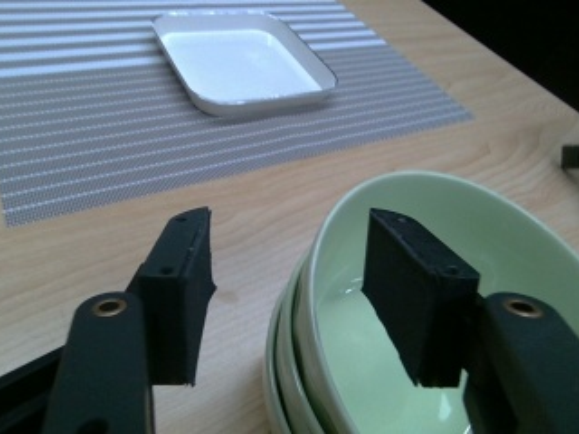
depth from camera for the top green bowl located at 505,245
7.8 inches
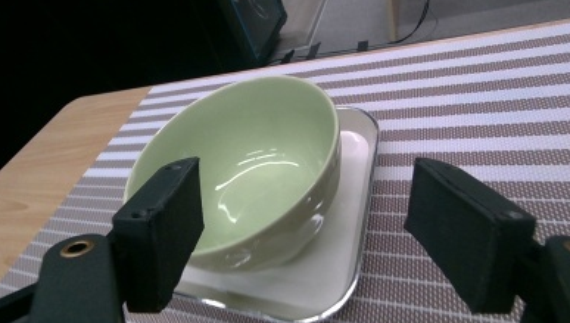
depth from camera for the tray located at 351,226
7.3 inches
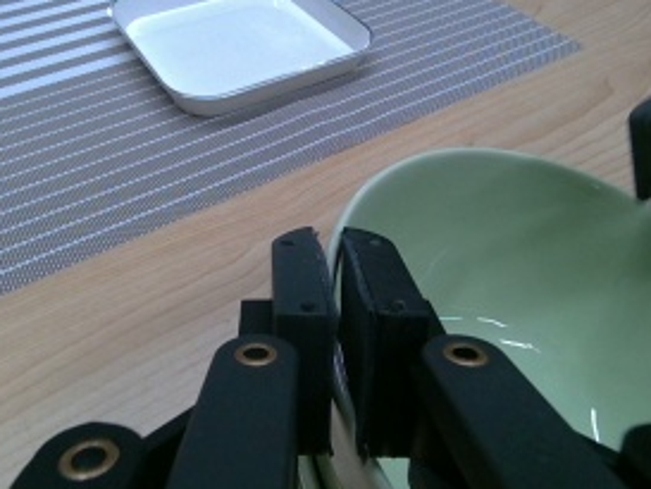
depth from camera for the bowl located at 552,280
7.2 inches
